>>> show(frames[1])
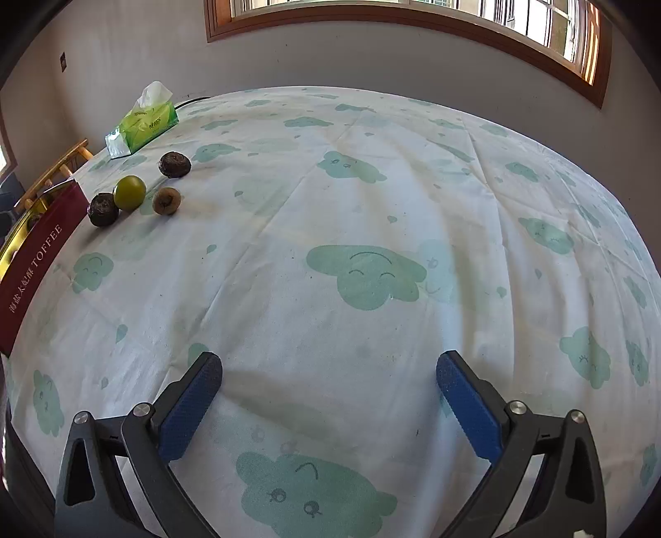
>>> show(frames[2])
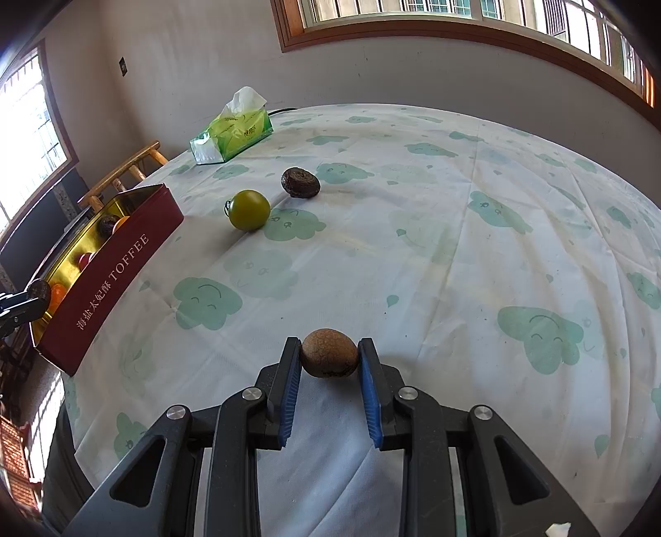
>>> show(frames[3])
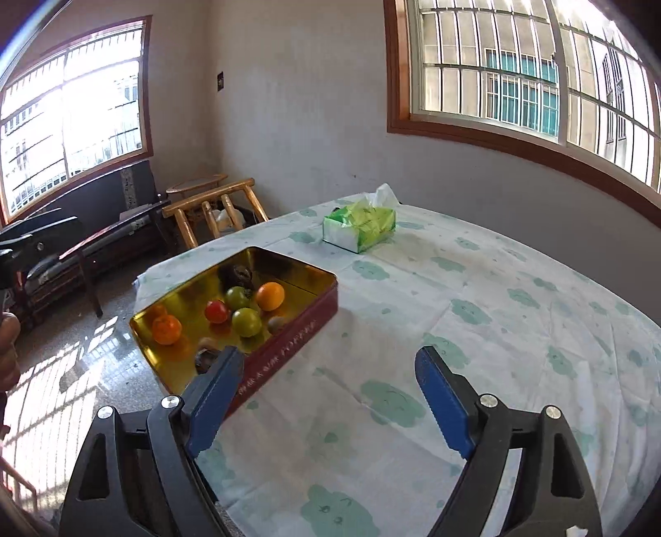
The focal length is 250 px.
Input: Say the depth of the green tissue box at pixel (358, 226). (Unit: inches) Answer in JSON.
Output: {"value_in": 17.8}
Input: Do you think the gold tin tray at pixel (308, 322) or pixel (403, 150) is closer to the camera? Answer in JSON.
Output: {"value": "gold tin tray at pixel (308, 322)"}
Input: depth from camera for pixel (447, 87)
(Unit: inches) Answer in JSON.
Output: {"value_in": 33.6}
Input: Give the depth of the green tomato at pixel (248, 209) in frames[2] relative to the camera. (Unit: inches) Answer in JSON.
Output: {"value_in": 7.7}
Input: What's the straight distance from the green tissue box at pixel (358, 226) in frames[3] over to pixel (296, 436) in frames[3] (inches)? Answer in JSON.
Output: {"value_in": 14.2}
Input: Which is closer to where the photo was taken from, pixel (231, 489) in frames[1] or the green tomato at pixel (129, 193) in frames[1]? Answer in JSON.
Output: {"value": "pixel (231, 489) in frames[1]"}
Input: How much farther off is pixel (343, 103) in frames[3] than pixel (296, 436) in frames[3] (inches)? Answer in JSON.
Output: {"value_in": 34.6}
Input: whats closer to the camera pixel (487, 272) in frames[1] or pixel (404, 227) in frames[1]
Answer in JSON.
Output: {"value": "pixel (487, 272) in frames[1]"}
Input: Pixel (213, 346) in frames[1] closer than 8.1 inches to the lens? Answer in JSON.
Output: {"value": true}
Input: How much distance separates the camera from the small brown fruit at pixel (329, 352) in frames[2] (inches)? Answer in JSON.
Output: {"value_in": 4.2}
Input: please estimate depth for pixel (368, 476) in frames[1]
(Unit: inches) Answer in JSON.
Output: {"value_in": 3.2}
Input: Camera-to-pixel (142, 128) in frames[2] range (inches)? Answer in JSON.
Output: {"value_in": 63.2}
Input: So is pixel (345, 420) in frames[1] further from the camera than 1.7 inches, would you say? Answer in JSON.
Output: {"value": true}
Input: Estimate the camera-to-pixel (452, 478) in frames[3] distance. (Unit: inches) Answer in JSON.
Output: {"value_in": 5.9}
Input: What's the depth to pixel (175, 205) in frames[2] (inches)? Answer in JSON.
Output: {"value_in": 9.8}
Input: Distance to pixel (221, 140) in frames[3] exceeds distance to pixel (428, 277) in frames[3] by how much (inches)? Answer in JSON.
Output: {"value_in": 67.5}
